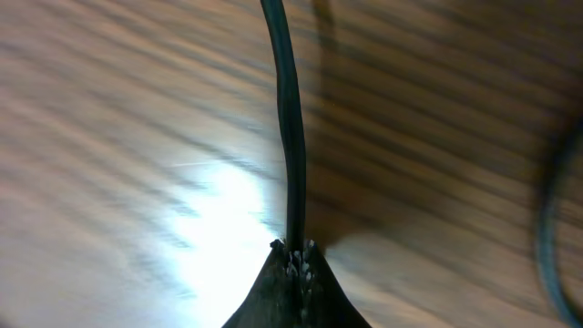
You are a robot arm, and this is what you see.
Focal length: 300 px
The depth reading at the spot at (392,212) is 0.10 metres.
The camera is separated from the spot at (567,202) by 0.09 metres.
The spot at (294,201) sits 0.10 metres from the camera.
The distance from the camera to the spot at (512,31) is 0.08 metres.
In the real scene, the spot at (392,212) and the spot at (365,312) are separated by 0.04 metres, point to point.
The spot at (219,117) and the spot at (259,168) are 0.02 metres apart.
